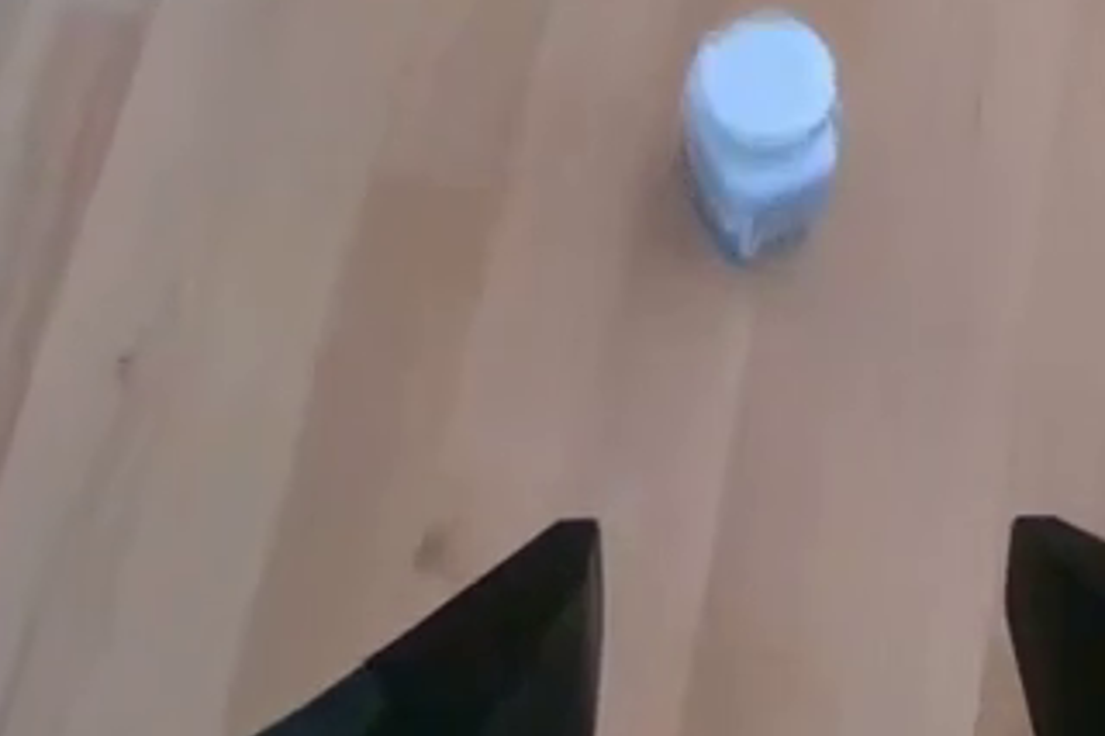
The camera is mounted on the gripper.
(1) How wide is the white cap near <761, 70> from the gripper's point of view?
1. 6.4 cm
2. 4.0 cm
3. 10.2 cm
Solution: 2
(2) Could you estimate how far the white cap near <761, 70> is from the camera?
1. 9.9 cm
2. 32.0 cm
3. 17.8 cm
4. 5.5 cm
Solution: 2
